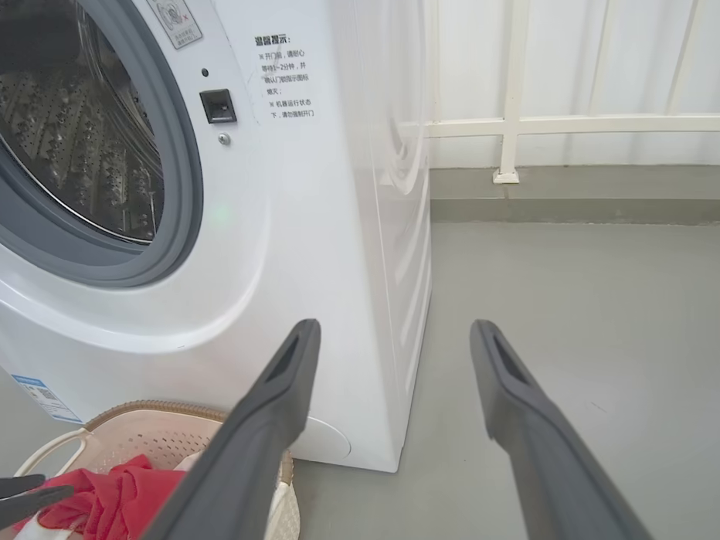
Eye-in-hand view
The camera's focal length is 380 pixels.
Of pixel (356, 79) and pixel (602, 134), the more remote from the camera is pixel (602, 134).
Looking through the camera, pixel (10, 44) is about 18 inches away.
Measured from the camera, pixel (225, 14) is 8 inches away.
Given pixel (583, 198) and pixel (399, 353), the farther one from the lens is pixel (583, 198).
In this image, the depth of pixel (332, 490) is roughly 19 inches.
A string stretched from pixel (332, 490) to pixel (10, 44) would measure 26 inches.
Measured point to point, pixel (225, 14) and pixel (602, 134) are 45 inches apart.
The 3D distance between pixel (399, 353) and pixel (583, 198) comes to 32 inches.
